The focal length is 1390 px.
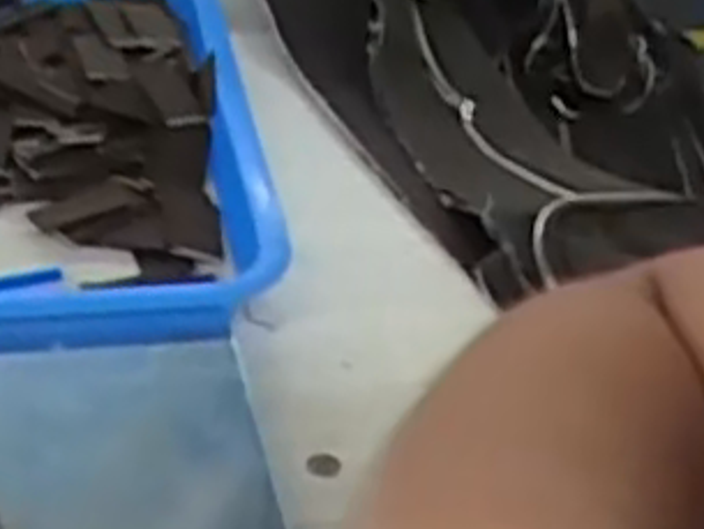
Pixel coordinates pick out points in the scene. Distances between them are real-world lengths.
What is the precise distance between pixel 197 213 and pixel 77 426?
0.151 metres

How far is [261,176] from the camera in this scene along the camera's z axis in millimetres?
585

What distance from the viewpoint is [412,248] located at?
1.969ft

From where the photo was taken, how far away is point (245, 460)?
45.5cm

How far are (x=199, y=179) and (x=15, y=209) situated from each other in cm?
8.0

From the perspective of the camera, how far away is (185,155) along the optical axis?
60.7 centimetres

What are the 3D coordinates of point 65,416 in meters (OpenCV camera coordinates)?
(-0.096, 0.051, 0.460)

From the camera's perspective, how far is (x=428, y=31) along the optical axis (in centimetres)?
77.3

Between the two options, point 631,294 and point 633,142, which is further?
point 633,142

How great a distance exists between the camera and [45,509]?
424 millimetres

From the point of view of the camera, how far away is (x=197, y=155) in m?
0.606

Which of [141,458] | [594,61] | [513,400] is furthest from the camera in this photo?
[594,61]

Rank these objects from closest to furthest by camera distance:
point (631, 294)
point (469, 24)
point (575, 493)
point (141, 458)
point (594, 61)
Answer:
1. point (575, 493)
2. point (631, 294)
3. point (141, 458)
4. point (469, 24)
5. point (594, 61)

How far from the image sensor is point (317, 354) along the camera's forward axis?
20.94 inches

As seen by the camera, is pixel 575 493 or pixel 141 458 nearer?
pixel 575 493

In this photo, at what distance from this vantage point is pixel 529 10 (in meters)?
0.829

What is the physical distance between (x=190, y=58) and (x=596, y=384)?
0.385m

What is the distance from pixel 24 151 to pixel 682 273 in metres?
0.313

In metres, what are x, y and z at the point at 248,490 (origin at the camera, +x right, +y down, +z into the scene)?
(-0.033, 0.073, 0.442)

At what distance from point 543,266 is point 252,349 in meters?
0.121

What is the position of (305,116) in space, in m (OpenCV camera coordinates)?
(-0.022, -0.070, 0.664)

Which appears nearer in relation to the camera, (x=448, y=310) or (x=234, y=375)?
(x=234, y=375)

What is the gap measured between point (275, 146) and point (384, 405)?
7.42 inches
